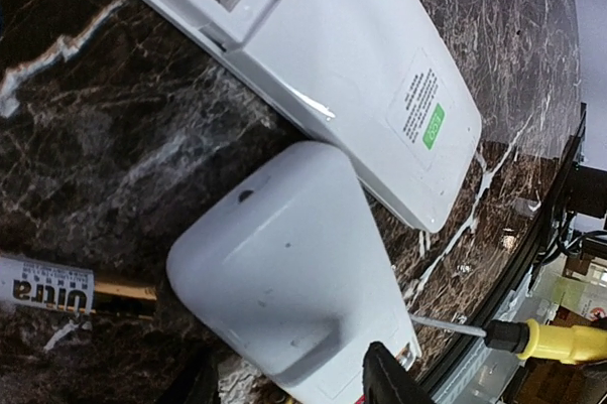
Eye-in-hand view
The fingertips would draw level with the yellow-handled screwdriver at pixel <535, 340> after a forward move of 0.010 metres.
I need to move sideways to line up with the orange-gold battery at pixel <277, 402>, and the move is 0.005 metres to the left.
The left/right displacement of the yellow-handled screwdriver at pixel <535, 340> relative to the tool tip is 0.106 metres to the right.
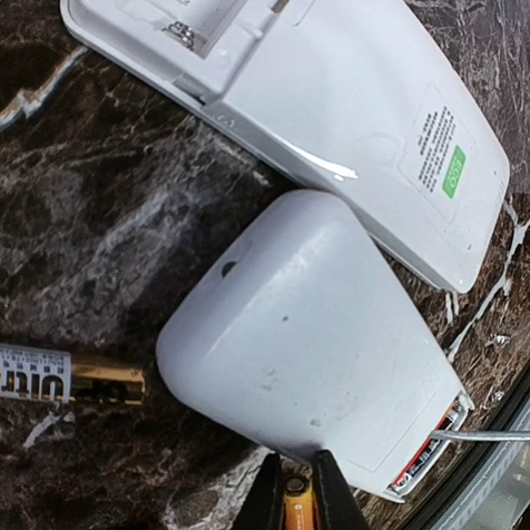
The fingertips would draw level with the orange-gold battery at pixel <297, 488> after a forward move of 0.006 metres.
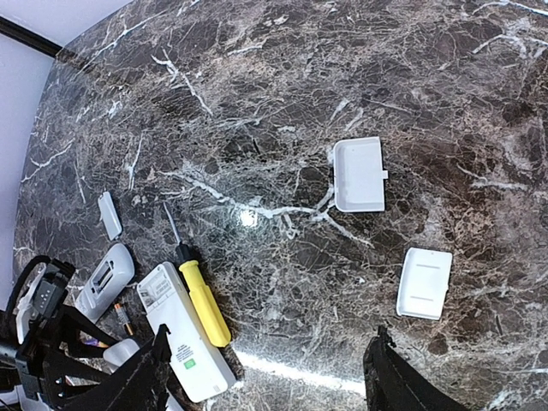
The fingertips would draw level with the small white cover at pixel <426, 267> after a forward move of 0.084 metres.
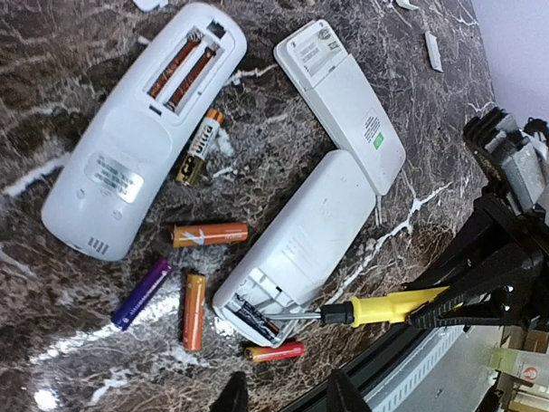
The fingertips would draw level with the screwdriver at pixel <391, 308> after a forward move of 0.076 metres.
